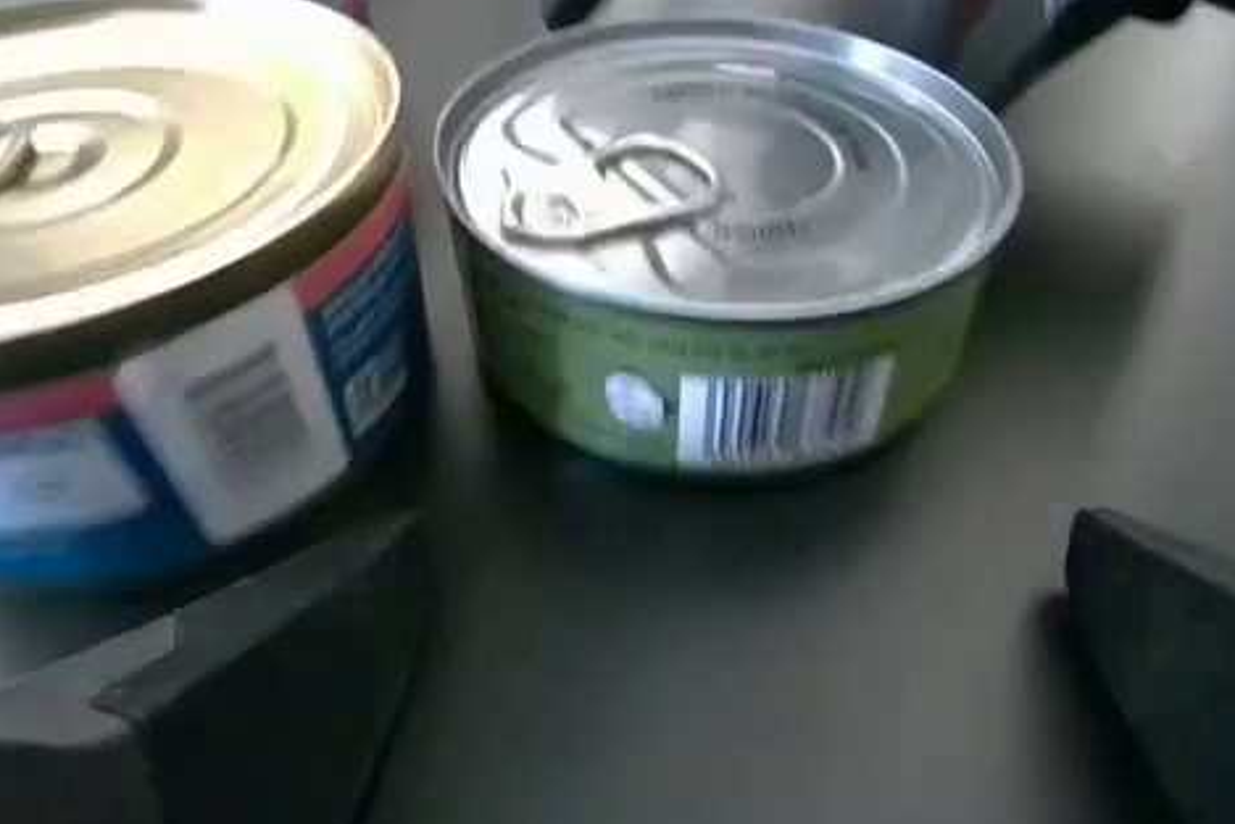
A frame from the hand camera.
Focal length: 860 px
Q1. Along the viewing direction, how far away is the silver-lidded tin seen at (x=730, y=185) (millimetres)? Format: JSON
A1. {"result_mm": 117}

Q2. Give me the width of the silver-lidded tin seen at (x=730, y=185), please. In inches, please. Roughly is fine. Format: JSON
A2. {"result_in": 3}

